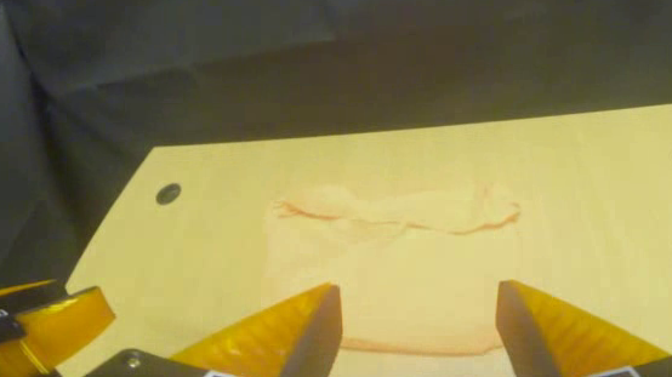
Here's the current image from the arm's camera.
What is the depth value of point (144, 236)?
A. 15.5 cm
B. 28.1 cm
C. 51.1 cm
C

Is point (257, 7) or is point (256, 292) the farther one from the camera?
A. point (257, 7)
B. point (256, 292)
B

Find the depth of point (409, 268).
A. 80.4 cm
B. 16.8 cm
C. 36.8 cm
C

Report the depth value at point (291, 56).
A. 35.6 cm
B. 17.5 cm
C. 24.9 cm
A

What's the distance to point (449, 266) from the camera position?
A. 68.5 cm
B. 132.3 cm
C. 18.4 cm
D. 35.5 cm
D

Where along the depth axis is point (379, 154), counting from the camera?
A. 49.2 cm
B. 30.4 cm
A

